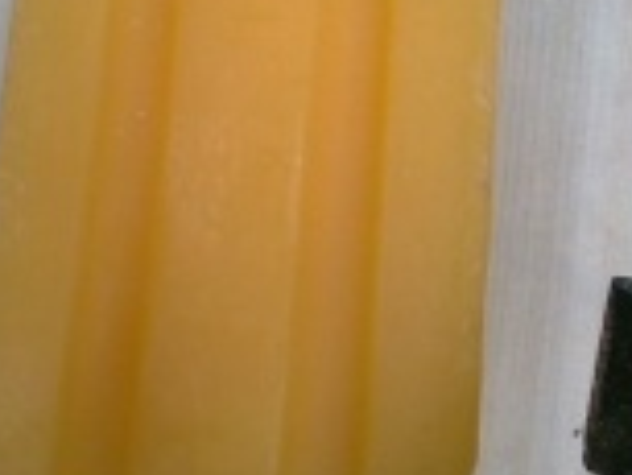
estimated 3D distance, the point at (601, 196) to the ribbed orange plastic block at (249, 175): 11 cm
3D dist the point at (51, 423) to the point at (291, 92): 6 cm
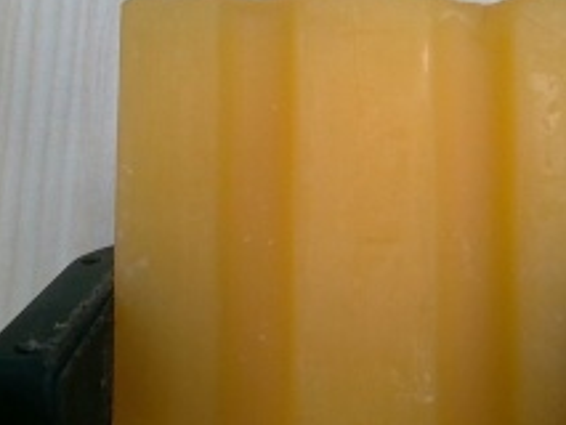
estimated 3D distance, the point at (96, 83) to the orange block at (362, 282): 13 cm
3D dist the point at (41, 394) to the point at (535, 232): 6 cm
